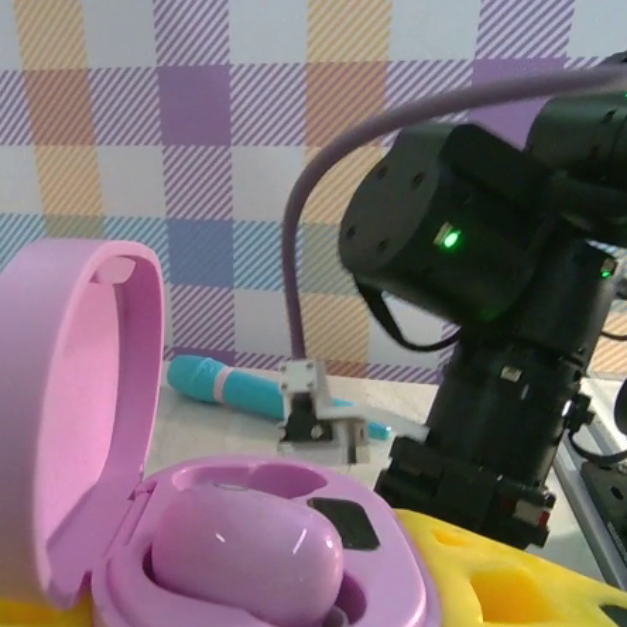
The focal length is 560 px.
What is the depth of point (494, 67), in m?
0.57
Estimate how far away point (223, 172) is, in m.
0.67
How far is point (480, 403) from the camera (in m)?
0.23
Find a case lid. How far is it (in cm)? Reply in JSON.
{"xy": [40, 424], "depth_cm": 4.6}
